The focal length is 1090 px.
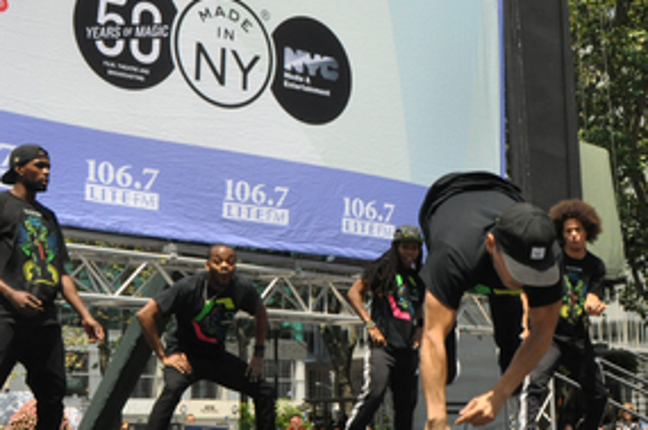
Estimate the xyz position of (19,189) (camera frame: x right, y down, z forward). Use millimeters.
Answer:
(-1646, -135, 5900)

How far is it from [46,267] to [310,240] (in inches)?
194

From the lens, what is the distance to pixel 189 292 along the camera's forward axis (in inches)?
263

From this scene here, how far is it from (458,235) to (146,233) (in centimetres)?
547

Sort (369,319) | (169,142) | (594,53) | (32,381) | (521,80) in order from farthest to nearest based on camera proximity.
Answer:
(594,53) > (521,80) > (169,142) > (369,319) > (32,381)

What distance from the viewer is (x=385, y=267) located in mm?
7336

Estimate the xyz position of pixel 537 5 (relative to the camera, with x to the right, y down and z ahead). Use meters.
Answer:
(2.73, -2.68, 14.04)

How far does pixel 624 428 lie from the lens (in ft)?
80.7

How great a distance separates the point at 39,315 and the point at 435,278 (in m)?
2.43

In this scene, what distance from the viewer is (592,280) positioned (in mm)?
7381

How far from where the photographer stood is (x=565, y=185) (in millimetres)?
13980

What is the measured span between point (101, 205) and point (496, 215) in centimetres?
524

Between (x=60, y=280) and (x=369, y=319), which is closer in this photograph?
(x=60, y=280)

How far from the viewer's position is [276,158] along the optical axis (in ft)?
33.7

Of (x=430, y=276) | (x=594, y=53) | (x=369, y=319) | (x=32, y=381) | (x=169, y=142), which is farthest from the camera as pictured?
(x=594, y=53)

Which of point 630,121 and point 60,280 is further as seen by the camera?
point 630,121

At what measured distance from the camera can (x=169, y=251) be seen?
32.1 feet

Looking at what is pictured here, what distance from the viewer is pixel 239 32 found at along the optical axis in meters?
10.2

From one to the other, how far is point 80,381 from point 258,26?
44211 millimetres

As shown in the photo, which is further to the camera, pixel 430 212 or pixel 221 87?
pixel 221 87

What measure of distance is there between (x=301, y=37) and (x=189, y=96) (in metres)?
1.49

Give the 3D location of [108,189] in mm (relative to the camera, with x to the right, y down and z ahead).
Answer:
(-1802, -208, 9114)

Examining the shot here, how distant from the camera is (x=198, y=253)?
35.8 feet
